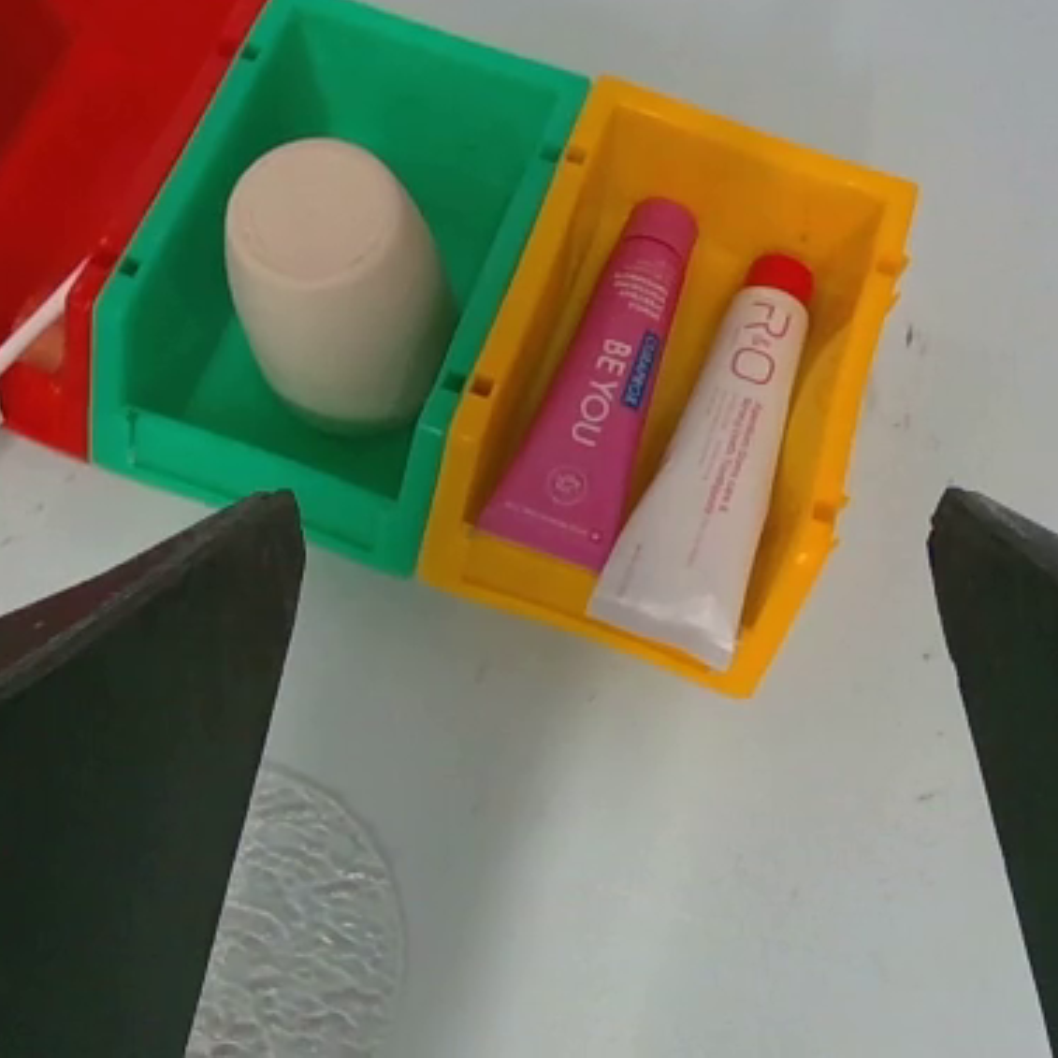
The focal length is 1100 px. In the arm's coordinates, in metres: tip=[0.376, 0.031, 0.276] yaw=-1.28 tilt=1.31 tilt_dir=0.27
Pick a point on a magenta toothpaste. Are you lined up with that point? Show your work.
Magenta toothpaste: at (557, 503)
Going straight down, the gripper lands at: (573, 736)
Gap right in the image ≈ -0.007 m
Gap up in the image ≈ 0.068 m
Image right, in the arm's axes = (cos(yaw), sin(yaw)) = (cos(-1.28), sin(-1.28)) = (0.287, -0.958)
Image up, in the arm's axes = (-sin(yaw), cos(yaw)) = (0.958, 0.287)
Move = gap right * image right + gap up * image up = -0.007 * (0.287, -0.958) + 0.068 * (0.958, 0.287) = (0.063, 0.026) m
Goal = tip + move = (0.376, 0.031) + (0.063, 0.026) = (0.439, 0.057) m
Length of the move = sqrt(0.063^2 + 0.026^2) = 0.068 m
Lined up (within 0.02 m)? 0.068 >= 0.02, so no
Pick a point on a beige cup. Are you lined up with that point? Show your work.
Beige cup: at (343, 301)
Going straight down, the gripper lands at: (573, 736)
Gap right in the image ≈ -0.072 m
Gap up in the image ≈ 0.115 m
Image right, in the arm's axes = (cos(yaw), sin(yaw)) = (cos(-1.28), sin(-1.28)) = (0.287, -0.958)
Image up, in the arm's axes = (-sin(yaw), cos(yaw)) = (0.958, 0.287)
Move = gap right * image right + gap up * image up = -0.072 * (0.287, -0.958) + 0.115 * (0.958, 0.287) = (0.090, 0.102) m
Goal = tip + move = (0.376, 0.031) + (0.090, 0.102) = (0.466, 0.133) m
Length of the move = sqrt(0.090^2 + 0.102^2) = 0.136 m
Lined up (within 0.02 m)? 0.136 >= 0.02, so no
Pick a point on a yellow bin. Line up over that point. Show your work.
Yellow bin: at (761, 195)
Going straight down, the gripper lands at: (573, 736)
Gap right in the image ≈ 0.066 m
Gap up in the image ≈ 0.182 m
Image right, in the arm's axes = (cos(yaw), sin(yaw)) = (cos(-1.28), sin(-1.28)) = (0.287, -0.958)
Image up, in the arm's axes = (-sin(yaw), cos(yaw)) = (0.958, 0.287)
Move = gap right * image right + gap up * image up = 0.066 * (0.287, -0.958) + 0.182 * (0.958, 0.287) = (0.193, -0.011) m
Goal = tip + move = (0.376, 0.031) + (0.193, -0.011) = (0.569, 0.020) m
Length of the move = sqrt(0.193^2 + (-0.011)^2) = 0.193 m
Already lined up (within 0.02 m)? 0.193 >= 0.02, so no
